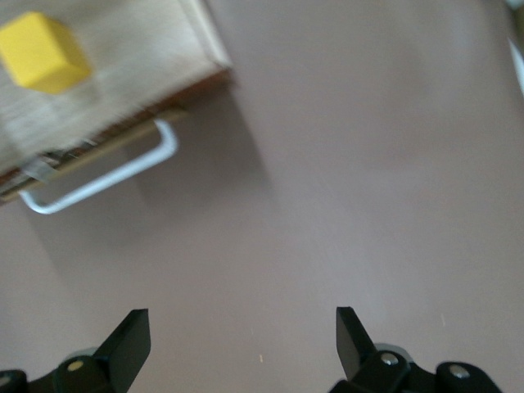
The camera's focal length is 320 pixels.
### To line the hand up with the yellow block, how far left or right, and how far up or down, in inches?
7.2 to the left, 6.6 up

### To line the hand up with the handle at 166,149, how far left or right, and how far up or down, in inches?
3.4 to the left, 3.5 up

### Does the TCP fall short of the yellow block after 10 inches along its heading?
No.

